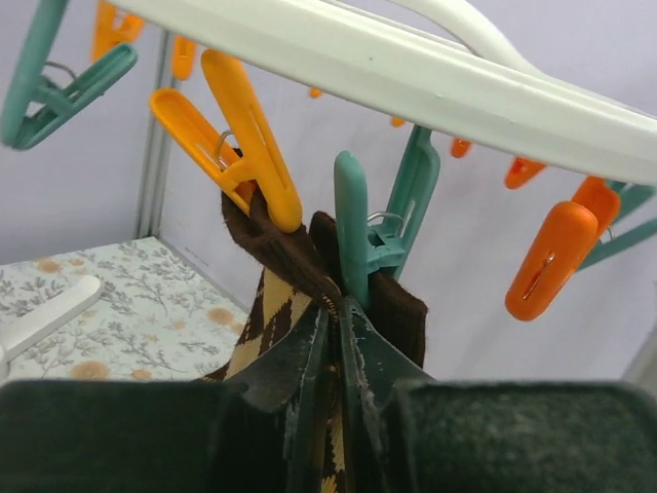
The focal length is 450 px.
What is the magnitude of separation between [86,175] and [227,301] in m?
0.297

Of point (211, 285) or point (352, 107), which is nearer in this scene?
point (352, 107)

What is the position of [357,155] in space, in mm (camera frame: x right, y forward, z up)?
(37, 564, 115)

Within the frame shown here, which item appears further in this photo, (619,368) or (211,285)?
(211,285)

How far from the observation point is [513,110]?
0.340ft

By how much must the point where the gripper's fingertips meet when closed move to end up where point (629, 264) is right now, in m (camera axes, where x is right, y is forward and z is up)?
(0.286, 0.265, 0.003)

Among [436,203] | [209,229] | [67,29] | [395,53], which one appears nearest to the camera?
[395,53]

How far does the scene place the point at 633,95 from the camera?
394 mm

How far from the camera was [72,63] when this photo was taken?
1.981 ft

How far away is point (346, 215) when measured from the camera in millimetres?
128

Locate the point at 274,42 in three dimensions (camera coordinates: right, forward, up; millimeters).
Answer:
(-12, 95, 44)

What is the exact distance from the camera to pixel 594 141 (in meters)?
0.110

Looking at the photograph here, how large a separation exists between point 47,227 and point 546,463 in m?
0.806

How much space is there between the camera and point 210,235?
2.472 feet

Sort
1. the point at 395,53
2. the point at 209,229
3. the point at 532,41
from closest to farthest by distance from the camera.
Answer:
the point at 395,53
the point at 532,41
the point at 209,229

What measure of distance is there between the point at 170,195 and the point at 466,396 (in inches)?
32.49

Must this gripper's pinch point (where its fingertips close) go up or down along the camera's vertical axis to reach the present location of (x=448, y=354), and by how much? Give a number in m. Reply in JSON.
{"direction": "down", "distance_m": 0.112}

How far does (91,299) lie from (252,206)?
1.825 feet

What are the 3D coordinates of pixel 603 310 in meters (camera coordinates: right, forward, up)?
(0.274, 0.434, -0.064)

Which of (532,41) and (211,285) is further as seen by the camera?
(211,285)

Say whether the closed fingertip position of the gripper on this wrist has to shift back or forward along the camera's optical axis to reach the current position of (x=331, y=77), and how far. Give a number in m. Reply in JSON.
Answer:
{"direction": "back", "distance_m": 0.051}

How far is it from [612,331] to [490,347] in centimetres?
12.5

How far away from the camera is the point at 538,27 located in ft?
1.402

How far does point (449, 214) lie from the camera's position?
0.508 metres

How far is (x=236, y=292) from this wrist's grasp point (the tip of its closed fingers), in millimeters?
606

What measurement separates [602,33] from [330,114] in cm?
30.5

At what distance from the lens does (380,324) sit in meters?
0.142
